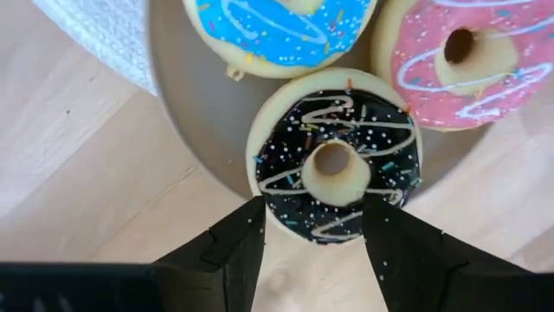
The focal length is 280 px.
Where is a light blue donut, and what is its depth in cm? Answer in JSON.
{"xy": [295, 39], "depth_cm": 11.1}
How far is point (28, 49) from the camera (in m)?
0.126
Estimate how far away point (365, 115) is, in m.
0.117
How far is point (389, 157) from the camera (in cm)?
12.3
